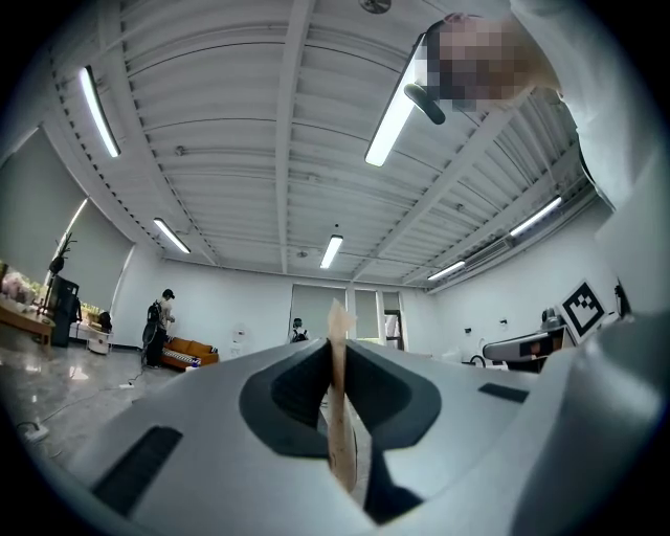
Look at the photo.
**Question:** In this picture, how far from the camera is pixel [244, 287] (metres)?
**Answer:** 3.75

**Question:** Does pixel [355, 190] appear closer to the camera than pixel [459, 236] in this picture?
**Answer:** Yes.

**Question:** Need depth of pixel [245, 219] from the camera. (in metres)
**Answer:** 2.42

